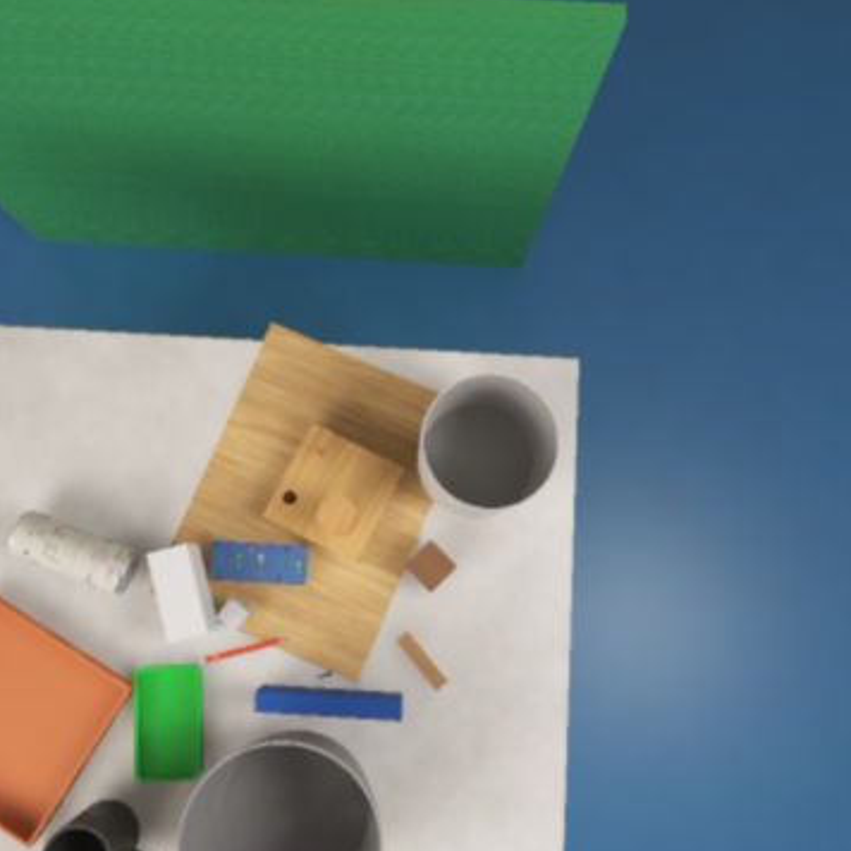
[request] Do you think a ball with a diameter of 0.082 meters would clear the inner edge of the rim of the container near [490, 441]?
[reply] Yes
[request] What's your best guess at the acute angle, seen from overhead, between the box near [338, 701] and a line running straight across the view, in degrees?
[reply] 3
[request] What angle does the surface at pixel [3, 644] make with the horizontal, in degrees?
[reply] 0
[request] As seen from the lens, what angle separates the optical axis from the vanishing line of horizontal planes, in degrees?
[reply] 81
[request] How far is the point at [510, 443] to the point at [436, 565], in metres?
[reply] 0.170
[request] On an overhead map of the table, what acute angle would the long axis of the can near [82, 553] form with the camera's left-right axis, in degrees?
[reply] 21
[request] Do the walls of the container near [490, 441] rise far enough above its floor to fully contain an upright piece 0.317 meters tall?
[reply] No
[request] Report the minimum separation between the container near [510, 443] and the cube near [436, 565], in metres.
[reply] 0.039
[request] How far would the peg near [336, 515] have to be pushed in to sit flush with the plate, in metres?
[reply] 0.061
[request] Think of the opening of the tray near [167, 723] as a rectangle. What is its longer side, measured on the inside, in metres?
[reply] 0.111
